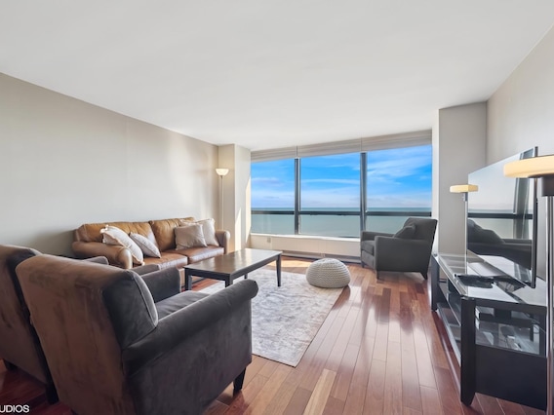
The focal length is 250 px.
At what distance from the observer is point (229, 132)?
4428 millimetres

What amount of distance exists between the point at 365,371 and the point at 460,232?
261 cm

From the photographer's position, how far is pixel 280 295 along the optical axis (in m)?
3.03

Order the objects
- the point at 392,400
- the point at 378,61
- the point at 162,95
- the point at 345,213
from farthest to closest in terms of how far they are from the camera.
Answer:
the point at 345,213, the point at 162,95, the point at 378,61, the point at 392,400

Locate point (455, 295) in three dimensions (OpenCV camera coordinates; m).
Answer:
(1.57, 0.78, 2.32)

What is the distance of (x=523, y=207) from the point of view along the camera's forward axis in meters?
1.70

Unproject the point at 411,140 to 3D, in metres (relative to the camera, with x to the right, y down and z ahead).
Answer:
(2.30, -1.15, 4.50)

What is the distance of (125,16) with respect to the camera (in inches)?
65.4

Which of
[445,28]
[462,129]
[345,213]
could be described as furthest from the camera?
[345,213]

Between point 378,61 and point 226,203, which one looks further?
point 226,203

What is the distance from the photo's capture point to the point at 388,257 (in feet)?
12.2

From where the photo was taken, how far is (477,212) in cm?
237

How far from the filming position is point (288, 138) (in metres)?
4.88

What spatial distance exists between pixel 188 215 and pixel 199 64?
115 inches

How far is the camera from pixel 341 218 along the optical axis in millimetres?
5297

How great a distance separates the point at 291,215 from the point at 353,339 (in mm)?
3723

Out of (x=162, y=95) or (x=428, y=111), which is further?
(x=428, y=111)

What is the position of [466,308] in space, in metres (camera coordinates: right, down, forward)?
(1.06, 0.56, 1.48)

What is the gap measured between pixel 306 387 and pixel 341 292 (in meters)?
1.71

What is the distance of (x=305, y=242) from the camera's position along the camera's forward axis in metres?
5.18

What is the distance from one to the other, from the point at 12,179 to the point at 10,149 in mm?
302

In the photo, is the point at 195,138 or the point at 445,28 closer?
the point at 445,28

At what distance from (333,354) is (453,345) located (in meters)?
0.83
